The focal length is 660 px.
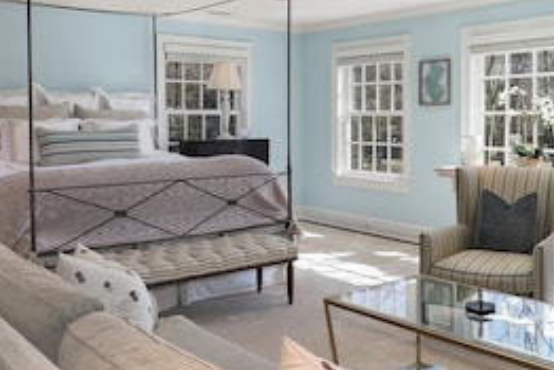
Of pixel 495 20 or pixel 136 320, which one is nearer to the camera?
pixel 136 320

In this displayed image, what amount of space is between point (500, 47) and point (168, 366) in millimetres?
5225

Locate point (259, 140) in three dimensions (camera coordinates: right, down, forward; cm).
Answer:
(-17, -49, 702)

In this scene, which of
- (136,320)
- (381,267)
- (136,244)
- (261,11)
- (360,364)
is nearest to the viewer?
(136,320)

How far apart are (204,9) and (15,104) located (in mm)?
1894

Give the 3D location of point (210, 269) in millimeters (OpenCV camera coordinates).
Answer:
(-372, 474, 3937)

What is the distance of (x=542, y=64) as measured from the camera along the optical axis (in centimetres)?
543

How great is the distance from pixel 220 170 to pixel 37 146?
138 centimetres

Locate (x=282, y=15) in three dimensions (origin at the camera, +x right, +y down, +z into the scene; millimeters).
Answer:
(69, -1835, 6937)

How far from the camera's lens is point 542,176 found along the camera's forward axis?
12.5ft

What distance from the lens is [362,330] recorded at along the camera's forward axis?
389cm

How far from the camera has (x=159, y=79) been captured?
6647mm

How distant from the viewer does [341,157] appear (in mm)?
7515

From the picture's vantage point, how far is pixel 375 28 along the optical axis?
681cm

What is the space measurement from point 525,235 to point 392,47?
3.39 m

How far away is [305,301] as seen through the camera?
14.9ft

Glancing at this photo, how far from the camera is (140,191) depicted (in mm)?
4134

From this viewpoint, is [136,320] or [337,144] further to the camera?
[337,144]

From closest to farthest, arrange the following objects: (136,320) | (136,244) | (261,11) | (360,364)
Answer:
1. (136,320)
2. (360,364)
3. (136,244)
4. (261,11)

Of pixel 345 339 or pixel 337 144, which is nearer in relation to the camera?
pixel 345 339

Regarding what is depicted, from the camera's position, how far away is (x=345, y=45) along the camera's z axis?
23.4 feet

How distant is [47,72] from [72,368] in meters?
5.15

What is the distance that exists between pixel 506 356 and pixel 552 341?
259 mm
